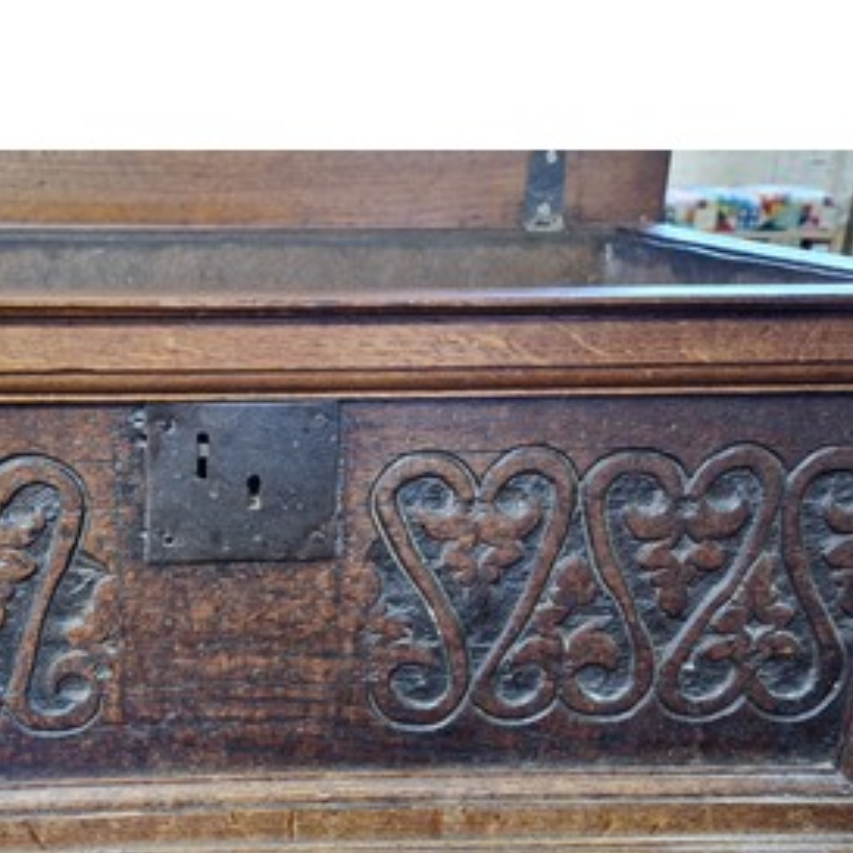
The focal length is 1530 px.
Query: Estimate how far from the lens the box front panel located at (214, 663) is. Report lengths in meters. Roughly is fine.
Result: approximately 0.75 meters
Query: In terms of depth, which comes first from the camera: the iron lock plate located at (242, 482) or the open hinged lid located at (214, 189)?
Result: the iron lock plate
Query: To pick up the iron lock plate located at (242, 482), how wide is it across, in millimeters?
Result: approximately 90 millimeters
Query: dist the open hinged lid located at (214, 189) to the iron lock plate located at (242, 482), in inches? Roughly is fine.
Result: approximately 18 inches
